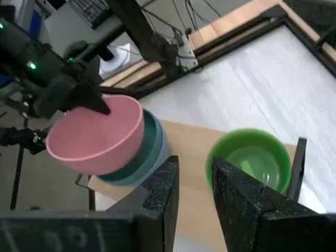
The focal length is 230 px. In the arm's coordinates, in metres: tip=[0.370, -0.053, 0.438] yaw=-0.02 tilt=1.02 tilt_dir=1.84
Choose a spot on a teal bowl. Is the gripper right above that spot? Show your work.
Teal bowl: at (148, 148)
Where the gripper would land: (271, 250)
Offset right in the image ≈ -0.151 m
Offset up in the image ≈ 0.140 m
Image right, in the arm's axes = (cos(yaw), sin(yaw)) = (cos(-0.02), sin(-0.02)) = (1.000, -0.020)
Image up, in the arm's axes = (-sin(yaw), cos(yaw)) = (0.020, 1.000)
Move = offset right × image right + offset up × image up = -0.151 × (1.000, -0.020) + 0.140 × (0.020, 1.000) = (-0.148, 0.143) m
New position = tip + move = (0.370, -0.053) + (-0.148, 0.143) = (0.222, 0.090) m
Distance to move = √((-0.148)² + 0.143²) = 0.206 m
Lined up (within 0.02 m)? 0.206 ≥ 0.02, so no
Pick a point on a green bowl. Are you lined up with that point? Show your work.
Green bowl: at (249, 160)
Where the gripper would land: (271, 250)
Offset right in the image ≈ 0.005 m, ignoring height (the point only appears left of the landing spot because of the viewpoint)
Offset up in the image ≈ 0.113 m
Image right, in the arm's axes = (cos(yaw), sin(yaw)) = (cos(-0.02), sin(-0.02)) = (1.000, -0.020)
Image up, in the arm's axes = (-sin(yaw), cos(yaw)) = (0.020, 1.000)
Move = offset right × image right + offset up × image up = 0.005 × (1.000, -0.020) + 0.113 × (0.020, 1.000) = (0.007, 0.113) m
New position = tip + move = (0.370, -0.053) + (0.007, 0.113) = (0.377, 0.060) m
Distance to move = √(0.007² + 0.113²) = 0.113 m
Lined up (within 0.02 m)? 0.113 ≥ 0.02, so no
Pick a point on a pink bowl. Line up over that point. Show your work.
Pink bowl: at (94, 134)
Where the gripper would land: (271, 250)
Offset right in the image ≈ -0.241 m
Offset up in the image ≈ 0.168 m
Image right, in the arm's axes = (cos(yaw), sin(yaw)) = (cos(-0.02), sin(-0.02)) = (1.000, -0.020)
Image up, in the arm's axes = (-sin(yaw), cos(yaw)) = (0.020, 1.000)
Move = offset right × image right + offset up × image up = -0.241 × (1.000, -0.020) + 0.168 × (0.020, 1.000) = (-0.238, 0.173) m
New position = tip + move = (0.370, -0.053) + (-0.238, 0.173) = (0.132, 0.120) m
Distance to move = √((-0.238)² + 0.173²) = 0.294 m
Already lined up (within 0.02 m)? 0.294 ≥ 0.02, so no
